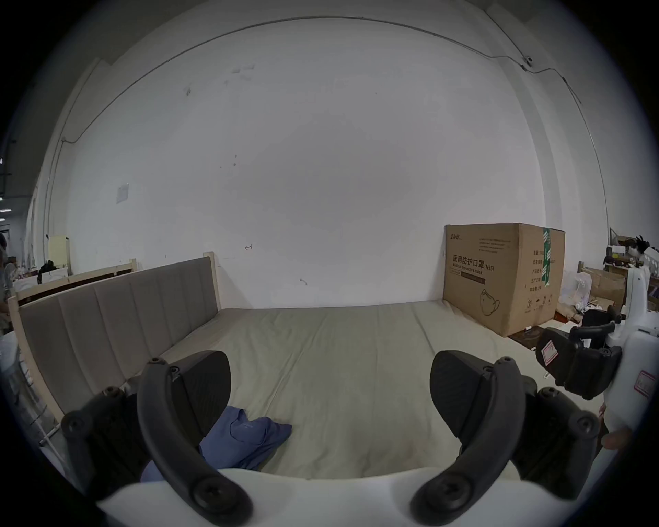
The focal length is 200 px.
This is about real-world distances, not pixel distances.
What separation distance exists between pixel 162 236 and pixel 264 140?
1.030 metres

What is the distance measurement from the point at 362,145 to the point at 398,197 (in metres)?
0.395

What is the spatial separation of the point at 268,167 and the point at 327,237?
57.1 centimetres

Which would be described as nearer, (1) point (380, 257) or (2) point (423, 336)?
(2) point (423, 336)

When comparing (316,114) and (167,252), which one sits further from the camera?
(167,252)

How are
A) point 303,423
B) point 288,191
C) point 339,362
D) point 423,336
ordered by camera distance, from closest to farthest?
point 303,423 < point 339,362 < point 423,336 < point 288,191

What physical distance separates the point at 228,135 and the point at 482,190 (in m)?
1.836

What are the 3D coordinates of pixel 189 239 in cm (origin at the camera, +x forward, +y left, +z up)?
(112.4, 96.9, 17.0)

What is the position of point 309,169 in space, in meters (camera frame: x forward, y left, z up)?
(1.074, 0.120, 0.566)

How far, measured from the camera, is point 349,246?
1.148 metres

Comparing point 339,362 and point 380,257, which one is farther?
point 380,257

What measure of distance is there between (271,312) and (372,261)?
68.3 cm

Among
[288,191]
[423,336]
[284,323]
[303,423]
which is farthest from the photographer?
[288,191]

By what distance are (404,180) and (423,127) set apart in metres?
0.447

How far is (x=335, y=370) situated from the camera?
1.902 feet

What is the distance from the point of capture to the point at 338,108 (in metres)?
1.003

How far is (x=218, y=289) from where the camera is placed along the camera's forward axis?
1.175m

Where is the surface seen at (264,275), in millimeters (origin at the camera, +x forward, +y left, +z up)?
(1167, 407, -67)

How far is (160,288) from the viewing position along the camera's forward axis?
63.7 cm

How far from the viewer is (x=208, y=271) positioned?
1.054 m

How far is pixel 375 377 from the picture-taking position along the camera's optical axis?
0.525 m

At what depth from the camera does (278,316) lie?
3.449 feet

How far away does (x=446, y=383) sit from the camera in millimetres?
68
